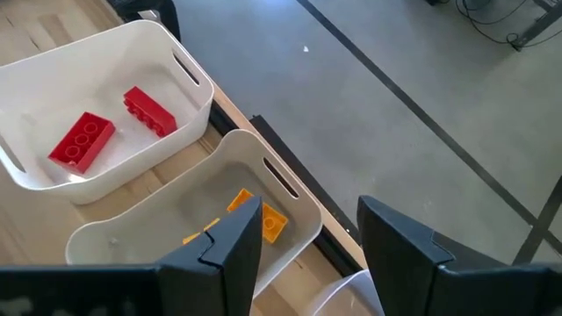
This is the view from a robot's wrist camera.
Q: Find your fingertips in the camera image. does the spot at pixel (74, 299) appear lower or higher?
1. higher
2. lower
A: 2. lower
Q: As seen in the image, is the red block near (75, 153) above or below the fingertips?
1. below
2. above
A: 2. above
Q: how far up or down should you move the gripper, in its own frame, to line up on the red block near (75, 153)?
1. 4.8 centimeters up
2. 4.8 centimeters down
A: 2. 4.8 centimeters down
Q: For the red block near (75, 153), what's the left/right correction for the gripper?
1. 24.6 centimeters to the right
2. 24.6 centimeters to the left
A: 2. 24.6 centimeters to the left
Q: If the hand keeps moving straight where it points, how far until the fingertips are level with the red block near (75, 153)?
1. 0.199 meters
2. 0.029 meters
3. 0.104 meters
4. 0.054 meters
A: 1. 0.199 meters
